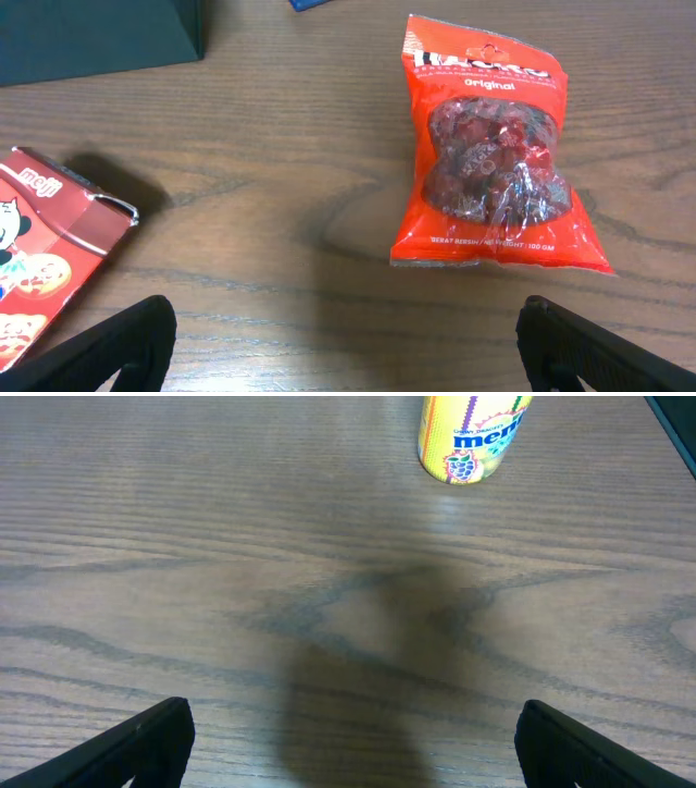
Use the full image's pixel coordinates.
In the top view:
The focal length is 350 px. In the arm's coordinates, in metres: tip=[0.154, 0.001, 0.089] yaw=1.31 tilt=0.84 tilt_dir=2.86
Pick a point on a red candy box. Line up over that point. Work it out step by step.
Red candy box: pixel (43, 250)
Spot straight below the gripper: (340, 335)
Gap right in the picture: about -0.137 m
Gap up in the picture: about 0.034 m
Picture right, in the arm's axes = (cos(yaw), sin(yaw)) = (cos(1.31), sin(1.31)) = (0.258, 0.966)
Picture up, in the arm's axes = (-sin(yaw), cos(yaw)) = (-0.966, 0.258)
Move = gap right * picture right + gap up * picture up = -0.137 * (0.258, 0.966) + 0.034 * (-0.966, 0.258) = (-0.068, -0.124) m
Target = tip + move = (0.154, 0.001) + (-0.068, -0.124) = (0.086, -0.123) m
Length of the move = sqrt((-0.068)^2 + (-0.124)^2) = 0.141 m
Lined up to begin with (within 0.02 m)? 0.141 >= 0.02, so no
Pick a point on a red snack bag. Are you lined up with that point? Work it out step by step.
Red snack bag: pixel (490, 153)
Spot straight below the gripper: (340, 335)
Gap right in the picture: about 0.078 m
Gap up in the picture: about 0.089 m
Picture right, in the arm's axes = (cos(yaw), sin(yaw)) = (cos(1.31), sin(1.31)) = (0.258, 0.966)
Picture up, in the arm's axes = (-sin(yaw), cos(yaw)) = (-0.966, 0.258)
Move = gap right * picture right + gap up * picture up = 0.078 * (0.258, 0.966) + 0.089 * (-0.966, 0.258) = (-0.066, 0.098) m
Target = tip + move = (0.154, 0.001) + (-0.066, 0.098) = (0.088, 0.099) m
Length of the move = sqrt((-0.066)^2 + 0.098^2) = 0.118 m
Lined up (within 0.02 m)? 0.118 >= 0.02, so no
